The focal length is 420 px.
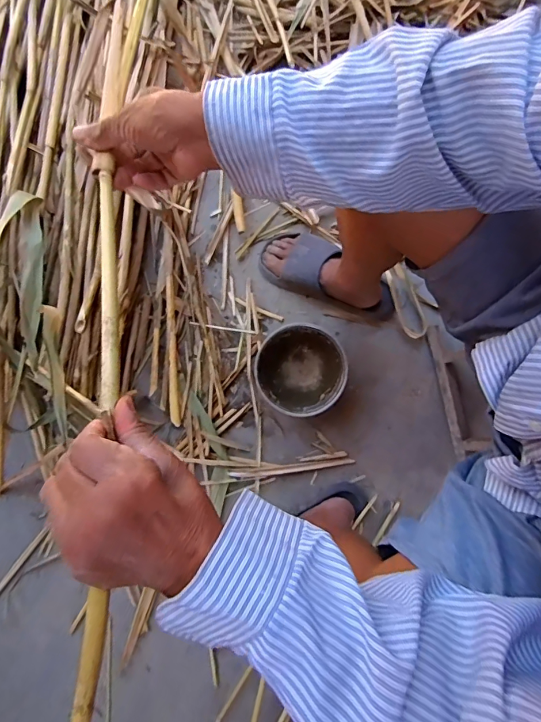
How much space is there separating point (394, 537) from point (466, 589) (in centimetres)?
13.1

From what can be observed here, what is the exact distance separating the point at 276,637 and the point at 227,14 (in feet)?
3.401

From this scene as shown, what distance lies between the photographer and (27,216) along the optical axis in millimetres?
684

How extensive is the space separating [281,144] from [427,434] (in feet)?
2.058

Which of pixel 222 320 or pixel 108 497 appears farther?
pixel 222 320

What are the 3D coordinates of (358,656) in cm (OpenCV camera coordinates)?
(5.8, 18.9, 28.6)

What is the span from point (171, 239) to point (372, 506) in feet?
2.064

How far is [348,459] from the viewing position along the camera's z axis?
2.686 ft

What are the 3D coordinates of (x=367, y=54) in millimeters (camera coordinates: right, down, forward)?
(71, -225, 291)

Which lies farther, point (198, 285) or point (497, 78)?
point (198, 285)

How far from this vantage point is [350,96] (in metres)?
0.295

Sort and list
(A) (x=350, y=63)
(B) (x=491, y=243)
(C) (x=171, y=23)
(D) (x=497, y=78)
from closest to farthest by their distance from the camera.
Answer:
(D) (x=497, y=78), (A) (x=350, y=63), (B) (x=491, y=243), (C) (x=171, y=23)

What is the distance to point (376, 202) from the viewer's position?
0.347 metres

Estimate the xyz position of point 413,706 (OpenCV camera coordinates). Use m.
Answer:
(0.091, 0.216, 0.278)

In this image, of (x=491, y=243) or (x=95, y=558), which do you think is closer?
(x=95, y=558)

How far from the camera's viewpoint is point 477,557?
40.6cm

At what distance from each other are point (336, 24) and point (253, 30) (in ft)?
0.558

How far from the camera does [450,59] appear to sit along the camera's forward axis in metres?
0.259

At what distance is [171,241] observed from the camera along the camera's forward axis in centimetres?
78.5

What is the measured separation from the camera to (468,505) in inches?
17.88

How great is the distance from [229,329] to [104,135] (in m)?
0.469

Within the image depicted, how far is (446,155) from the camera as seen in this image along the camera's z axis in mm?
294

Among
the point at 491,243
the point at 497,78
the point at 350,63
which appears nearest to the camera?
the point at 497,78
